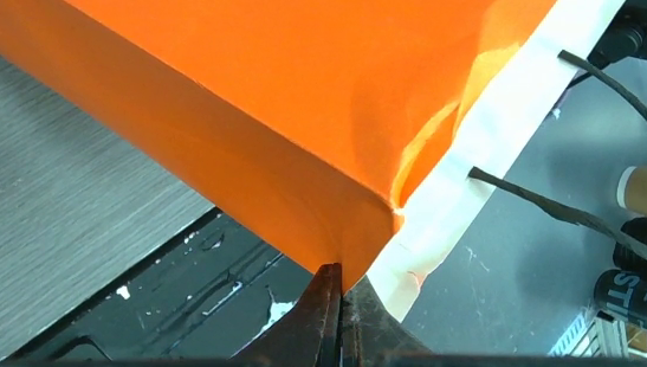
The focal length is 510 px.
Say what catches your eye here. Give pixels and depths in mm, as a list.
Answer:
- orange bag (237, 76): 119 mm

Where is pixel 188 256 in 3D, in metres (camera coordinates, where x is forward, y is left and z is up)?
(0.364, 0.095, -0.052)

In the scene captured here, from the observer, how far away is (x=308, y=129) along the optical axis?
0.367ft

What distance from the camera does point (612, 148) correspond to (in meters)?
0.69

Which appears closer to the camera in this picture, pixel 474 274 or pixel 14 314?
pixel 14 314

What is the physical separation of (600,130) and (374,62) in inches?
25.87

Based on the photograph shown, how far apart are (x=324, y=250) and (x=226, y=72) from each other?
52 mm

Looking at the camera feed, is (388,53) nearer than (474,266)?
Yes

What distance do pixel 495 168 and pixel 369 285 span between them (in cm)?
11.3

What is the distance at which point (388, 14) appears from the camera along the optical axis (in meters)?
0.12

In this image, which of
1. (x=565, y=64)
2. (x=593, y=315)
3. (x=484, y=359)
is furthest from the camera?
(x=593, y=315)

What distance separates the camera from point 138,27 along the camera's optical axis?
5.06 inches

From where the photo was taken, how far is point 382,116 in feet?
0.36

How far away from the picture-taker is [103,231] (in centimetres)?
32.9

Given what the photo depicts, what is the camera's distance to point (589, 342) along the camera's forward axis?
0.75 m

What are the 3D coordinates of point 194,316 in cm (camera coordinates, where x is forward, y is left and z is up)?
(37.3, 9.3, -9.7)

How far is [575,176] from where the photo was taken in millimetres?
651

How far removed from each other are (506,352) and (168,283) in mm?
450
